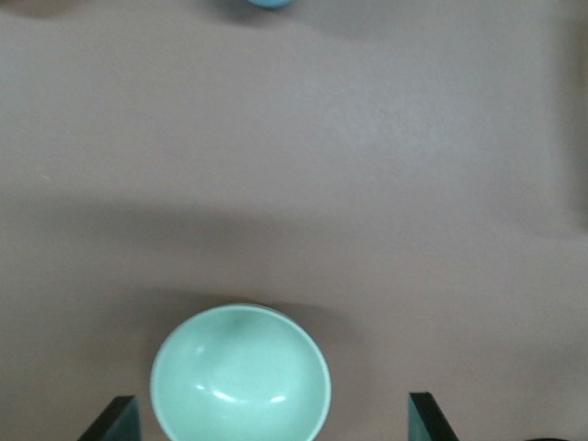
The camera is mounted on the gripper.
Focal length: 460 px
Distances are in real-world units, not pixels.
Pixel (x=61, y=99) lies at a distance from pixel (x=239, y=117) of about 14.1 centimeters.
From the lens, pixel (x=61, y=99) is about 36.6 centimeters away.
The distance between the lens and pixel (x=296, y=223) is 37.7 centimeters.
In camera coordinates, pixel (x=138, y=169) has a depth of 37.3 centimeters.
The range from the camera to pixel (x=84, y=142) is 37.1 centimeters.
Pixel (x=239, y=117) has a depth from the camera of 36.7 centimeters.
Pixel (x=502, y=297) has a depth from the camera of 38.3 centimeters.
